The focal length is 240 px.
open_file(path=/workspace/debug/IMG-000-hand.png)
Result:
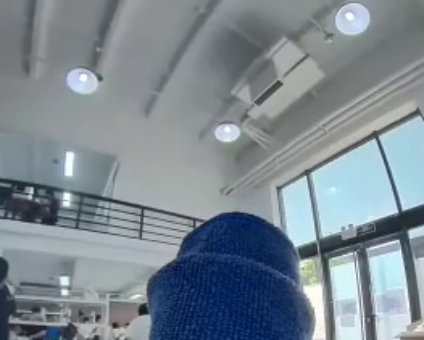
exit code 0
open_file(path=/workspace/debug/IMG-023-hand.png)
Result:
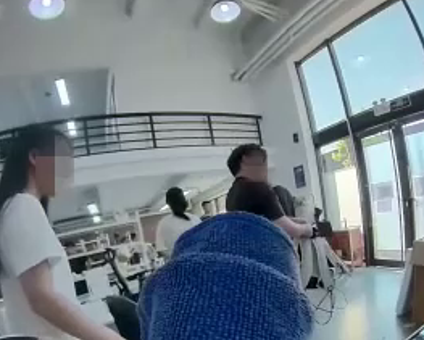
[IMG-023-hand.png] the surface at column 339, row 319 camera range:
212 cm
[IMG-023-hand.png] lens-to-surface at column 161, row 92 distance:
594 cm
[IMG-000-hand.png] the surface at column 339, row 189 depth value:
492 cm
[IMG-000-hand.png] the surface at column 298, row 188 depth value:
588 cm
